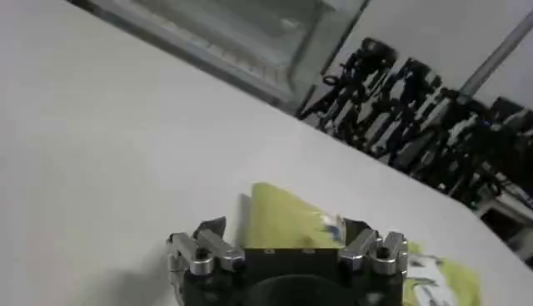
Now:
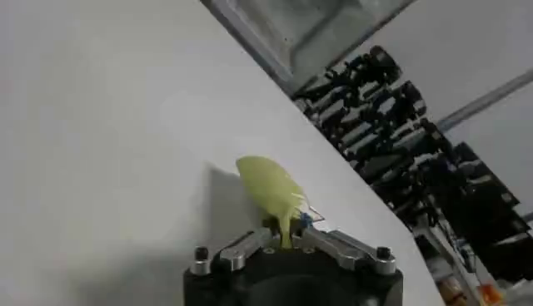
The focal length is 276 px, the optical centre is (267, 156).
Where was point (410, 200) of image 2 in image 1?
[463, 175]
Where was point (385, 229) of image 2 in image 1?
[432, 211]
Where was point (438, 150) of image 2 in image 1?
[471, 114]
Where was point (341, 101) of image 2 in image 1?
[349, 100]
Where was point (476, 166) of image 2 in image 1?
[525, 116]
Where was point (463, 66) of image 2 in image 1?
[465, 24]
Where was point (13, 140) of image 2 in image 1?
[19, 216]
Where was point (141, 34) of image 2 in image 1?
[126, 102]
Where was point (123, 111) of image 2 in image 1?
[116, 169]
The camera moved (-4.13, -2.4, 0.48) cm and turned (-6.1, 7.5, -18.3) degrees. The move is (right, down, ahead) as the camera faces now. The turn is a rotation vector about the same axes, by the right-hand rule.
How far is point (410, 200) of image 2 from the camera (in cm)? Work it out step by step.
In image 1: (463, 175)
Lens distortion: small
Without the rotation = (463, 175) rotated by (6.1, -7.5, 18.3) degrees = (402, 196)
Disparity in x = 402 - 410 = -8 px, too small to triangulate
Estimated depth ≈ 153.3 cm
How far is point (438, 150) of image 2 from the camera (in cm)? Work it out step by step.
In image 1: (471, 114)
Lens distortion: small
Without the rotation = (471, 114) rotated by (6.1, -7.5, 18.3) degrees = (429, 145)
Disparity in x = 429 - 438 = -9 px, too small to triangulate
Estimated depth ≈ 138.3 cm
